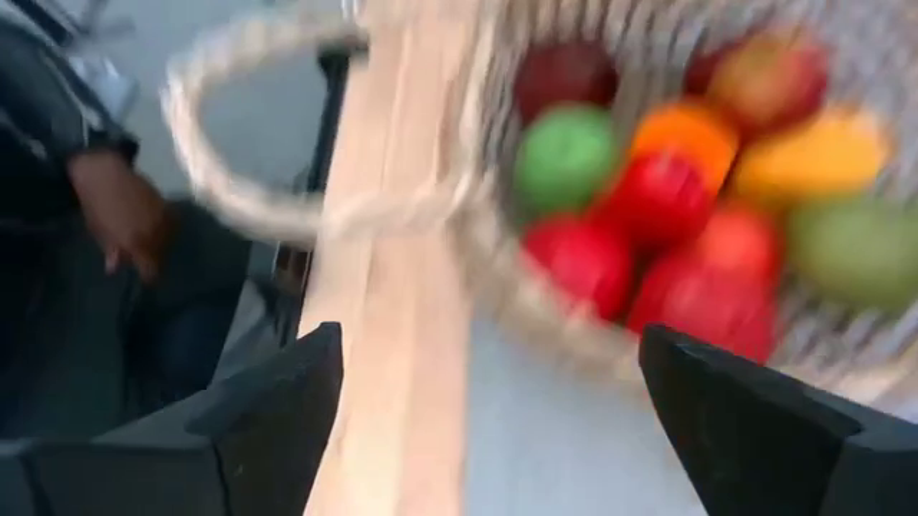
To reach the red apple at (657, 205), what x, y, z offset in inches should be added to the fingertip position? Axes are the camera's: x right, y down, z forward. (3.8, -1.9, 5.5)
